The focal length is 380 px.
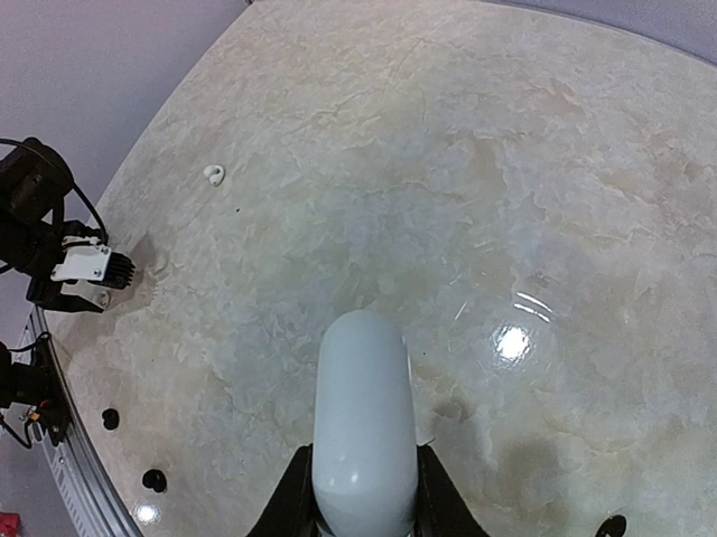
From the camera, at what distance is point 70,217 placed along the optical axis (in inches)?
22.03

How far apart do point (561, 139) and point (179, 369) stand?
401 mm

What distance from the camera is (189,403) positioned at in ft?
1.050

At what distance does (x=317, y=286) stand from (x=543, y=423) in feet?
0.647

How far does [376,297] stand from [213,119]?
359 mm

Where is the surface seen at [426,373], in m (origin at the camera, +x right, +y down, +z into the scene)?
(0.044, 0.072, 0.249)

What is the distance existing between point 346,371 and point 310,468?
24 millimetres

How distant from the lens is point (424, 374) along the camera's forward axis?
24.9 cm

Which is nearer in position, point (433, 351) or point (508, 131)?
point (433, 351)

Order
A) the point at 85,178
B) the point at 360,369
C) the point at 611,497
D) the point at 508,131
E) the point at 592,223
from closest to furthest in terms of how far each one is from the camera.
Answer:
the point at 360,369 → the point at 611,497 → the point at 592,223 → the point at 508,131 → the point at 85,178

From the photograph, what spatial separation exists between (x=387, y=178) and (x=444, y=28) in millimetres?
204

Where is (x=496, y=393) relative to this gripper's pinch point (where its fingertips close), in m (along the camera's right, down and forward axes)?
(0.086, 0.028, 0.132)

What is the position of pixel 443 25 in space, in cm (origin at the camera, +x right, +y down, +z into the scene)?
(9.2, -26.9, 35.9)

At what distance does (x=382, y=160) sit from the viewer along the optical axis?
1.063ft

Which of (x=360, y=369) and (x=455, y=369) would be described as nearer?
(x=360, y=369)

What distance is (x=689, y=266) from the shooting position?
194mm

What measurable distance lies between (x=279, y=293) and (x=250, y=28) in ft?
1.609

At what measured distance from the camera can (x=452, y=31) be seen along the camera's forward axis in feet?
1.151

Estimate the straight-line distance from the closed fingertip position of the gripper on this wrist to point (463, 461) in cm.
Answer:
15.8

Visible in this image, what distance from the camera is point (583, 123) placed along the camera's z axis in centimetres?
26.0

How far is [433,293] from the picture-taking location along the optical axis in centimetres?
26.6

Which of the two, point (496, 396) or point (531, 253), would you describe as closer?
point (496, 396)

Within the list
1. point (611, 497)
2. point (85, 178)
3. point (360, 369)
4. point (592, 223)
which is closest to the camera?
point (360, 369)

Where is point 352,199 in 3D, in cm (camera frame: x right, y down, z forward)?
(-0.7, -5.7, 32.2)

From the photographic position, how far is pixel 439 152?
304 millimetres

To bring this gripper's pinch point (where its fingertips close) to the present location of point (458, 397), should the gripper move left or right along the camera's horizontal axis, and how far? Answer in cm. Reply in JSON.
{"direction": "right", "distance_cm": 6.3}

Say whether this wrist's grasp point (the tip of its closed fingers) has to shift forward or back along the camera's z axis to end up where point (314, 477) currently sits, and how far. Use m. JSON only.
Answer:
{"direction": "back", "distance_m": 0.021}
